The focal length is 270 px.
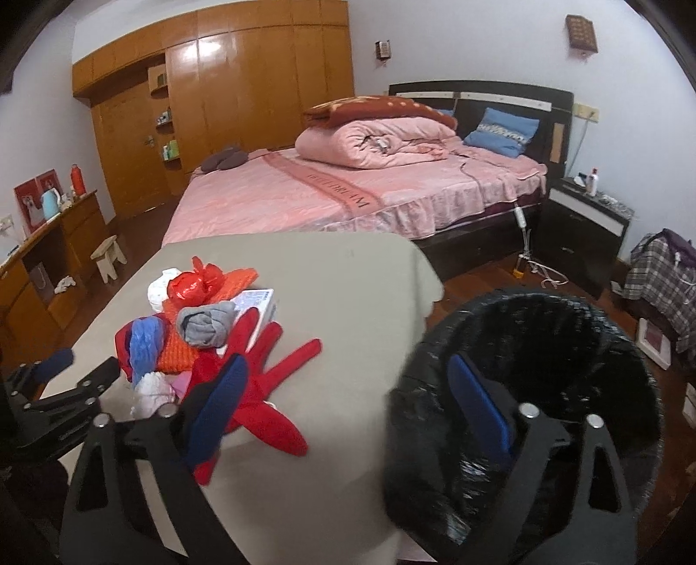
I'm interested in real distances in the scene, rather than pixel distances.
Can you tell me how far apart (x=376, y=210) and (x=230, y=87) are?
2.823m

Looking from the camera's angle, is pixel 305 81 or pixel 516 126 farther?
pixel 305 81

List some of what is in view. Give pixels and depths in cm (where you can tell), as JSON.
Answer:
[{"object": "red glove", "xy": [266, 387], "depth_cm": 22.5}, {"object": "bin", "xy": [618, 348]}]

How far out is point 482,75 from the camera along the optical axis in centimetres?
131.3

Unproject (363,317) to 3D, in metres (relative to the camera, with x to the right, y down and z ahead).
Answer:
(0.017, 0.039, 0.311)

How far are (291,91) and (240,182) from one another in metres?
2.309

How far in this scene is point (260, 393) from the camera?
8.53 inches

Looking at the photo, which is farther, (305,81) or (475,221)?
(305,81)

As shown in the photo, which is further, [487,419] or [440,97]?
[440,97]

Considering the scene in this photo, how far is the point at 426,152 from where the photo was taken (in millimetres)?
1178

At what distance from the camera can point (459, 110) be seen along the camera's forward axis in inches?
63.48

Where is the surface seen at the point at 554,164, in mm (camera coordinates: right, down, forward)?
(1237, -726, 1122)

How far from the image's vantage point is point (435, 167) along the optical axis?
1097 mm

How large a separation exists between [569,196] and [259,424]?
1.479 m

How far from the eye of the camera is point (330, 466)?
0.576ft

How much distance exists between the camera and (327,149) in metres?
1.106

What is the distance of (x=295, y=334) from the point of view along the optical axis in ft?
0.974
